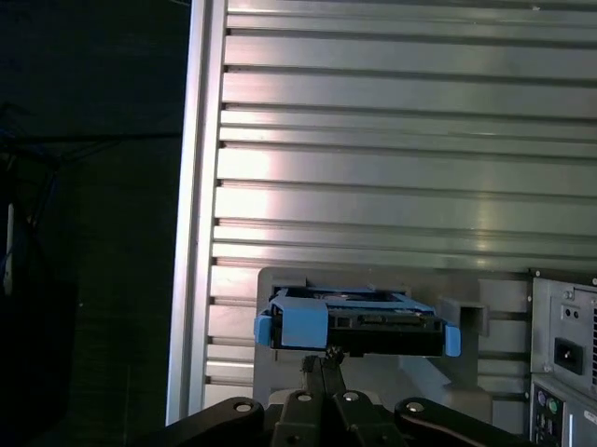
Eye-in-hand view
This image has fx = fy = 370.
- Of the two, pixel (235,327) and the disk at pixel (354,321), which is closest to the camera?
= disk at pixel (354,321)
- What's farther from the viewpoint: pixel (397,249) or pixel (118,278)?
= pixel (118,278)
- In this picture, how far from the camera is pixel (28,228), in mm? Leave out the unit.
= 1036
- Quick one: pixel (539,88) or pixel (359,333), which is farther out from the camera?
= pixel (539,88)
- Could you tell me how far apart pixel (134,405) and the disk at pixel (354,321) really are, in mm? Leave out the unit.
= 1211
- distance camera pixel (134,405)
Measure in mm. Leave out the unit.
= 1166
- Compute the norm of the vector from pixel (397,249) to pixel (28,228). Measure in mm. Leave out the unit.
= 1091
